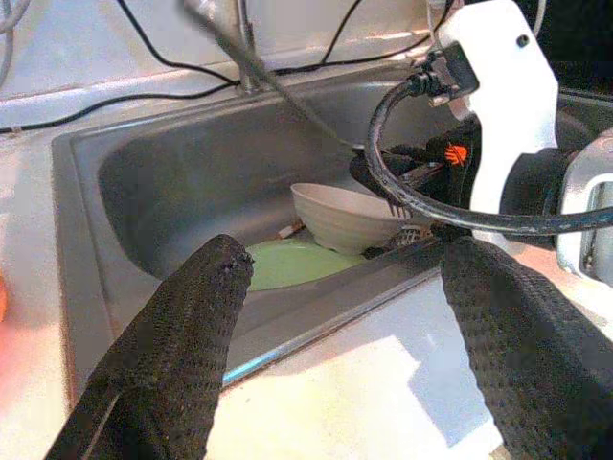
### Need to know the nearer one: the surface at 279,47 or the surface at 507,266.
the surface at 507,266

### how far the surface at 331,399 from the surface at 110,99
500 millimetres

### What's the camera depth reading for the surface at 520,265?
81 millimetres

### How far is the surface at 279,47 away from the surface at 267,298?
519 millimetres

